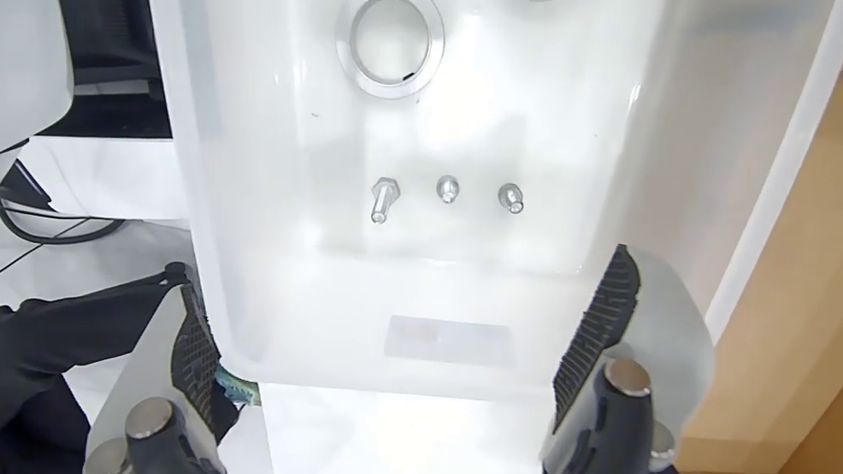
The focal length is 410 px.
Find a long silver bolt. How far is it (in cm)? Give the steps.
Position in the image: (385, 191)
Endpoints: (384, 221), (386, 178)
Size in the image = sqrt((386 - 384)^2 + (221 - 178)^2) = 43 px
Physical size ≈ 2.4 cm
Distance from the camera = focal length * physical size / size in the image = 410 * 2.4 / 43 = 22.9 cm
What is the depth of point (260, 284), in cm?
18.2
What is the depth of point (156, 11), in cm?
11.2
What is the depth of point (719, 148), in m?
0.150
